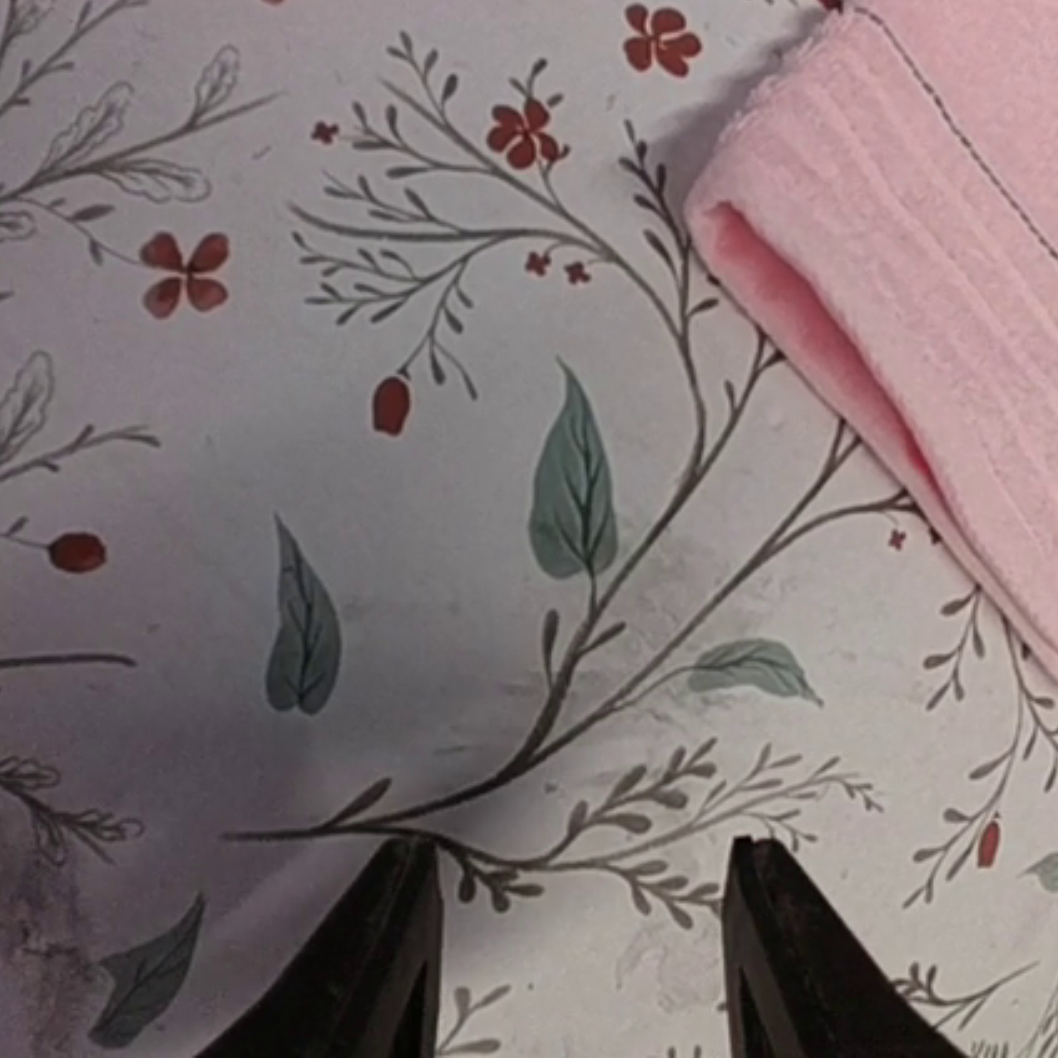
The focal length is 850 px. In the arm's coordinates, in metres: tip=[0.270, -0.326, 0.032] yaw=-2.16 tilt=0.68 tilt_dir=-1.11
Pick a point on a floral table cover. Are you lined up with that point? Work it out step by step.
Floral table cover: pixel (308, 477)
Going straight down, the gripper lands at: (514, 817)
Offset right in the picture ≈ -0.031 m
Offset up in the picture ≈ 0.050 m
Picture right, in the arm's axes = (cos(yaw), sin(yaw)) = (cos(-2.16), sin(-2.16)) = (-0.556, -0.831)
Picture up, in the arm's axes = (-sin(yaw), cos(yaw)) = (0.831, -0.556)
Move = offset right × picture right + offset up × picture up = -0.031 × (-0.556, -0.831) + 0.050 × (0.831, -0.556) = (0.059, -0.002) m
Target = tip + move = (0.270, -0.326) + (0.059, -0.002) = (0.329, -0.328) m
Length of the move = √(0.059² + (-0.002)²) = 0.059 m
Lined up (within 0.02 m)? 0.059 ≥ 0.02, so no
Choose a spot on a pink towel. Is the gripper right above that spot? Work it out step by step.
Pink towel: pixel (979, 210)
Going straight down, the gripper lands at: (514, 817)
Offset right in the picture ≈ 0.101 m
Offset up in the picture ≈ 0.111 m
Picture right, in the arm's axes = (cos(yaw), sin(yaw)) = (cos(-2.16), sin(-2.16)) = (-0.556, -0.831)
Picture up, in the arm's axes = (-sin(yaw), cos(yaw)) = (0.831, -0.556)
Move = offset right × picture right + offset up × picture up = 0.101 × (-0.556, -0.831) + 0.111 × (0.831, -0.556) = (0.036, -0.146) m
Target = tip + move = (0.270, -0.326) + (0.036, -0.146) = (0.306, -0.472) m
Length of the move = √(0.036² + (-0.146)²) = 0.150 m
Lined up (within 0.02 m)? 0.150 ≥ 0.02, so no
